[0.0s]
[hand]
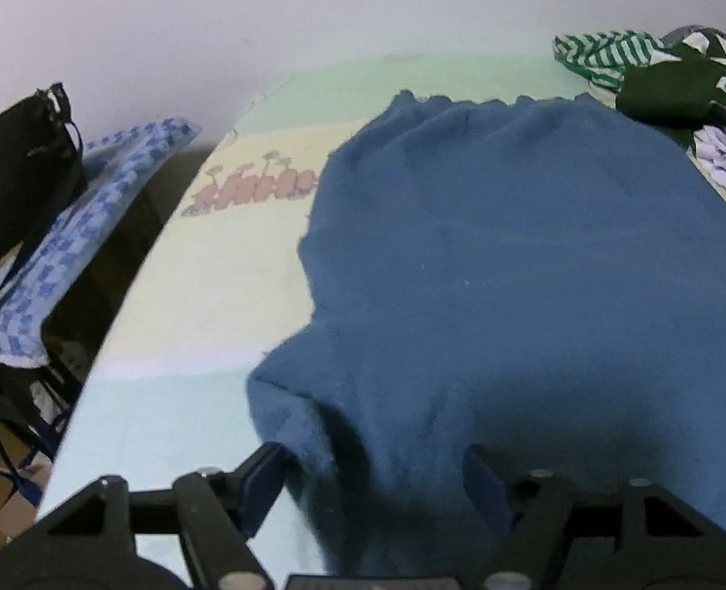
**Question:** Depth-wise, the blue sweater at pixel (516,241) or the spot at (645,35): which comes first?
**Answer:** the blue sweater at pixel (516,241)

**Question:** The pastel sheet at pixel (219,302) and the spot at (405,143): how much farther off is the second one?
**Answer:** about 0.102 meters

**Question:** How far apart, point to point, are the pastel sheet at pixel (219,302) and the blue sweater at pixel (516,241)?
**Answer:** about 0.205 meters

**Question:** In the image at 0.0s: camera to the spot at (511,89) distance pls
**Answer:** about 0.527 meters

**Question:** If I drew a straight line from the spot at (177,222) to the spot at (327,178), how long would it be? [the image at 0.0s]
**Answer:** about 0.143 meters

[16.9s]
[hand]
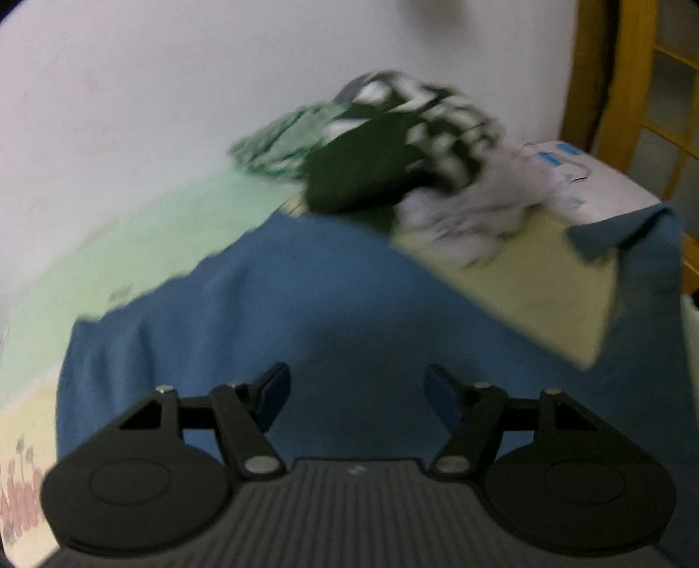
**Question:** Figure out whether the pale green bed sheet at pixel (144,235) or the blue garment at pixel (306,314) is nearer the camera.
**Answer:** the blue garment

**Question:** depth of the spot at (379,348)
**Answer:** about 0.193 meters

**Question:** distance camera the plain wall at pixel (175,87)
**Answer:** about 0.324 meters

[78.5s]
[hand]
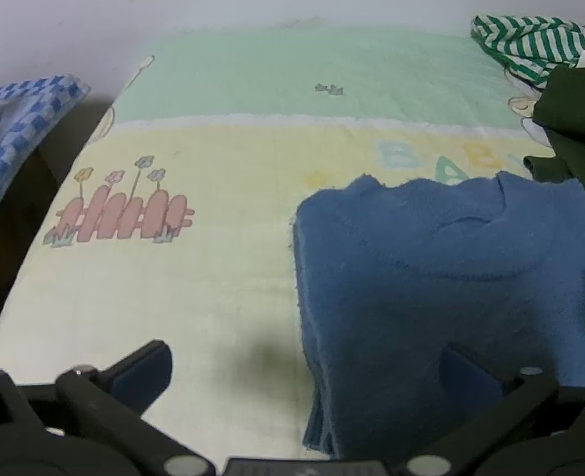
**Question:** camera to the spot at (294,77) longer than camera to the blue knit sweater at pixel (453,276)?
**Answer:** yes

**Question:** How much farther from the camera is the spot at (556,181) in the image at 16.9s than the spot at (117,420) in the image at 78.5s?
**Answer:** 0.264 meters

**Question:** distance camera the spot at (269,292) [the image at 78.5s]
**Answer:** about 0.269 meters

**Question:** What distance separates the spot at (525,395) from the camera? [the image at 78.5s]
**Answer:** about 0.076 meters

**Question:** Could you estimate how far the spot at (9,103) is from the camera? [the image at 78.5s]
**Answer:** about 0.467 meters

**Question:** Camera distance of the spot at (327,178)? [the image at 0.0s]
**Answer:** about 0.383 meters

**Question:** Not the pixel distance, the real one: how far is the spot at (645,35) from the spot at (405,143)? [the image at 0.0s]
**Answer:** about 0.445 meters

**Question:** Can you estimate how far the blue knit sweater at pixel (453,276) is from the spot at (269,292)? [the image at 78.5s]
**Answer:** about 0.121 meters

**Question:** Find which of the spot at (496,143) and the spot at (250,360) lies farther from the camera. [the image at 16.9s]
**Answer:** the spot at (496,143)

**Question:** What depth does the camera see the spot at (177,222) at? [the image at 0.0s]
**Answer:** about 0.389 meters

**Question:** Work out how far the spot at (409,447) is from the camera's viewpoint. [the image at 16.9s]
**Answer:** about 0.149 meters

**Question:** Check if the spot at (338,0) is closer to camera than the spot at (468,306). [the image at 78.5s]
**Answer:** no

